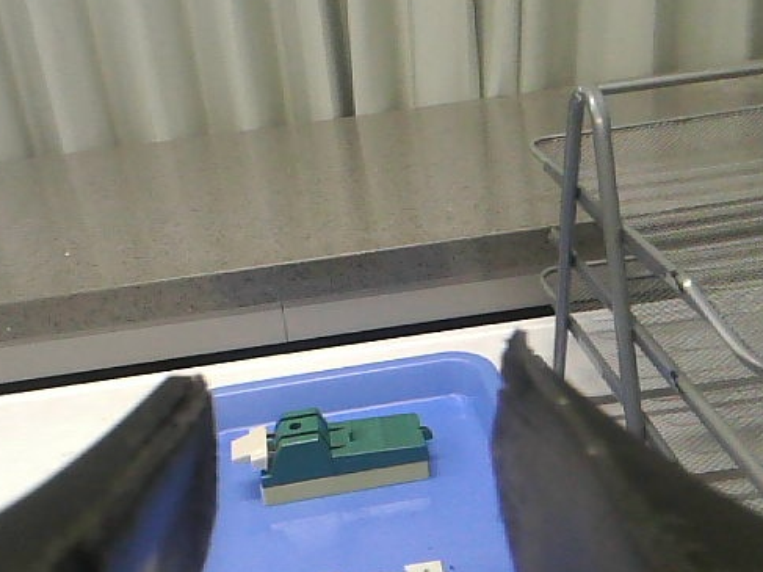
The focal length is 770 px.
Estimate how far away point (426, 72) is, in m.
1.209
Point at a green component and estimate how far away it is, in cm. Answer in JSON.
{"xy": [309, 448], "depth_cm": 53.0}
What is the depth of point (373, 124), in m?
1.189
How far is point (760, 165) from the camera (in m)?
0.622
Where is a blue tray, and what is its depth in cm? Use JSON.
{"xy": [368, 533], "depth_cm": 50.5}
